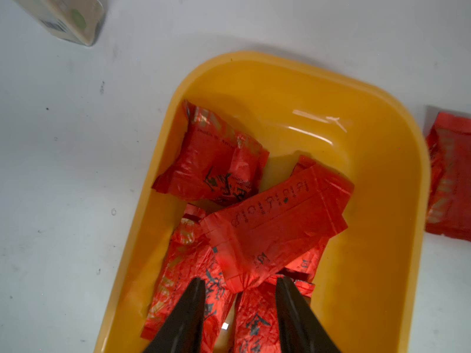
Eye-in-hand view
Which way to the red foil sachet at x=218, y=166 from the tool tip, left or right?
left
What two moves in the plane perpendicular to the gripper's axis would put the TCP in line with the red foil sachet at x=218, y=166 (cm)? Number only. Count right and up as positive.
-2, 3
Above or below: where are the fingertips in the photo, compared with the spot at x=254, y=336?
above
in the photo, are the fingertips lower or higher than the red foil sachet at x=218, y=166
lower
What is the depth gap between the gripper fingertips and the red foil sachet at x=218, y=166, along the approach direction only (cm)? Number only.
6
